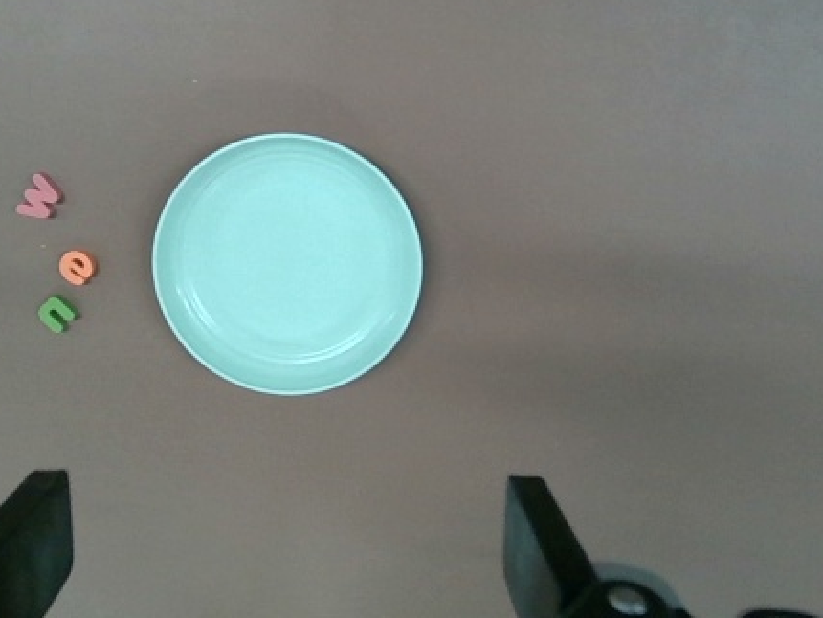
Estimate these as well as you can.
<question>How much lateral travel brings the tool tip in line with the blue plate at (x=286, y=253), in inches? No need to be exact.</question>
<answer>1in left to line up with the blue plate at (x=286, y=253).</answer>
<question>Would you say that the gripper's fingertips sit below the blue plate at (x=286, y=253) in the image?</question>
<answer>Yes.</answer>
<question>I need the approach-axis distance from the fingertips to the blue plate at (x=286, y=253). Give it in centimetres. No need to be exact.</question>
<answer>Roughly 40cm.</answer>
